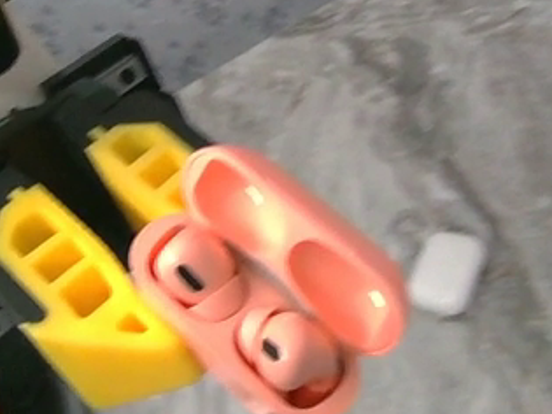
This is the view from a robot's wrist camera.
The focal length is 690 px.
1. Suppose you set the earbud at pixel (197, 265) and the orange case at pixel (309, 264) one over the other. Which one could be fully concealed beneath the other, the orange case at pixel (309, 264) or the earbud at pixel (197, 265)?
the earbud
2. With a single light equally far from each, which of the orange case at pixel (309, 264) or the earbud at pixel (197, 265) would shade a tinier patch of the surface behind it?
the earbud
